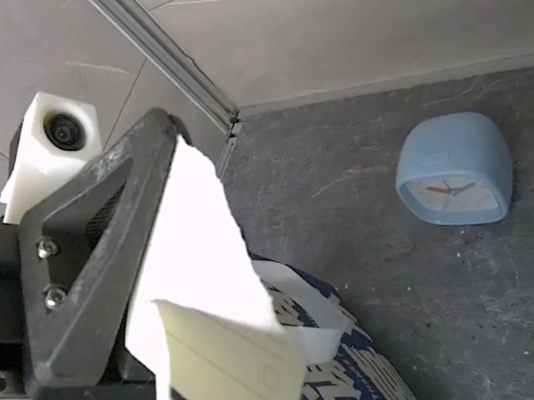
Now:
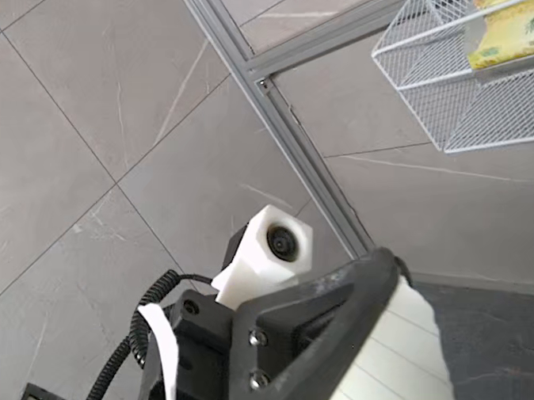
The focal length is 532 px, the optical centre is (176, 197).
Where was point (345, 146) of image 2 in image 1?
out of view
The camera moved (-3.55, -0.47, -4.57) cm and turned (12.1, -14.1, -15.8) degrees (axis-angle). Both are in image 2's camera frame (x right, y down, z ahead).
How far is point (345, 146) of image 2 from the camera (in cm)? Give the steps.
Match in image 1: out of view, so can't triangulate
Estimated depth ~ 84.4 cm
